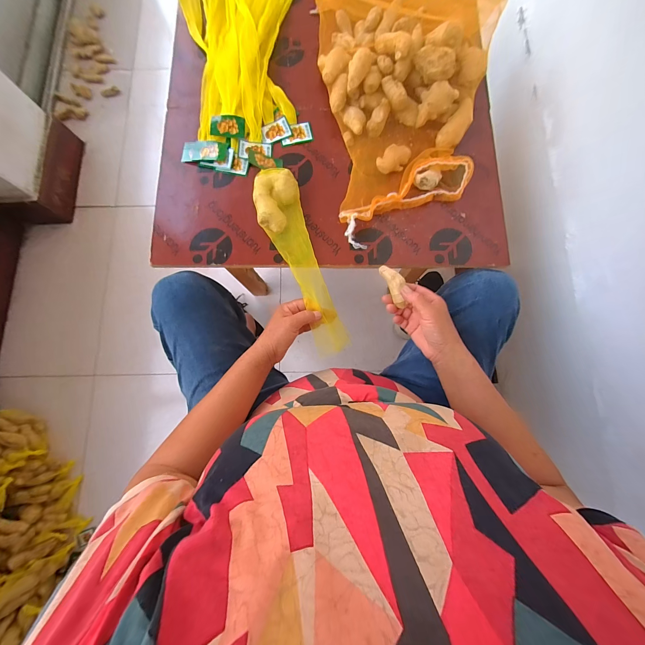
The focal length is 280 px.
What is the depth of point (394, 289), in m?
0.410
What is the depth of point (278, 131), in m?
0.505
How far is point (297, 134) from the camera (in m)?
0.506
